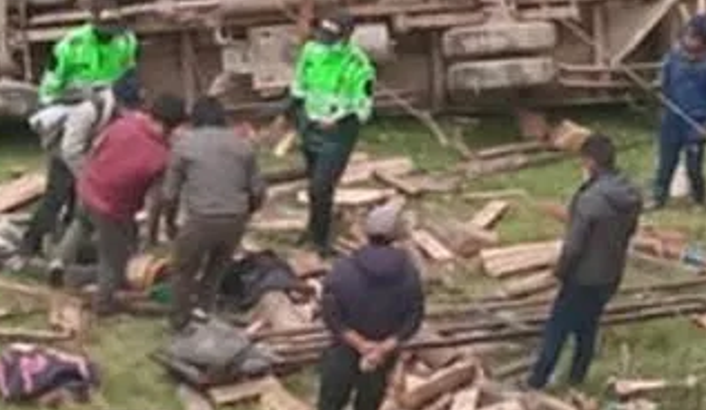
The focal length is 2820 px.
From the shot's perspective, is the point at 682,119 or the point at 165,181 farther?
the point at 682,119

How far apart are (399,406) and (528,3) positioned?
726 centimetres

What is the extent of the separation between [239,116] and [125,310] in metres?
4.87

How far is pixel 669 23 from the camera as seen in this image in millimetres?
23685

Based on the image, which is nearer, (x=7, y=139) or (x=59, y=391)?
(x=59, y=391)

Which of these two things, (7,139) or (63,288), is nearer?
(63,288)

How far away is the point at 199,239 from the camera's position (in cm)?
1753

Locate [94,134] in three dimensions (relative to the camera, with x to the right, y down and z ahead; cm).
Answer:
(-174, -47, 1900)

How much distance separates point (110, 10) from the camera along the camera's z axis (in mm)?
22483

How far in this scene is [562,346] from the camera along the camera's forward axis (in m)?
17.0

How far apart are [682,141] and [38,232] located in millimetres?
4949

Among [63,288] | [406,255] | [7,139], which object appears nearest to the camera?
[406,255]

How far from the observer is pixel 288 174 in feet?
70.6

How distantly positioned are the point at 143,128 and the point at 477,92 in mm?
5700

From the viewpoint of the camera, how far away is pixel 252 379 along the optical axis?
17.0m

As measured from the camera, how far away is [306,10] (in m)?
22.5

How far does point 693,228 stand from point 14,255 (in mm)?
5021

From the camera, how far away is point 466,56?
22995 mm

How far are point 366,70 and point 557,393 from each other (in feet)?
11.4

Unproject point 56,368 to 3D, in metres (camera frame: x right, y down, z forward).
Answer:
(-1.76, 0.97, 16.85)

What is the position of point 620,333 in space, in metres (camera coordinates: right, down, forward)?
(1.72, 0.82, 18.18)

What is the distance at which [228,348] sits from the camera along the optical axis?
17123 millimetres

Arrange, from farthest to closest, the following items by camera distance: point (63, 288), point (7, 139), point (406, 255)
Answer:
point (7, 139) > point (63, 288) > point (406, 255)
